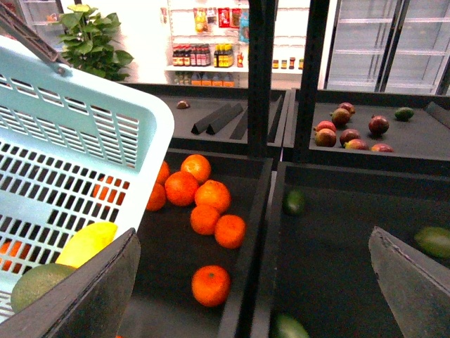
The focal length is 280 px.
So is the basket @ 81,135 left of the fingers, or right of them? left
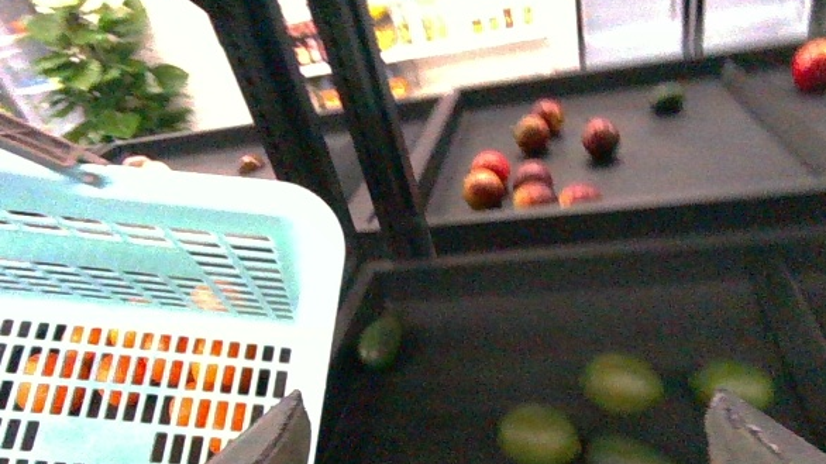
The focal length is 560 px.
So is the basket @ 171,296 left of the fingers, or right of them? left
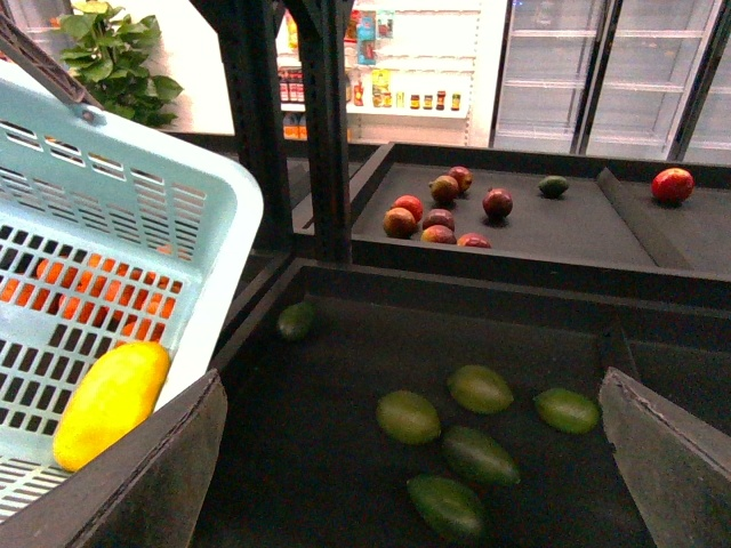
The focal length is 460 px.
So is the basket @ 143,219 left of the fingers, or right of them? left
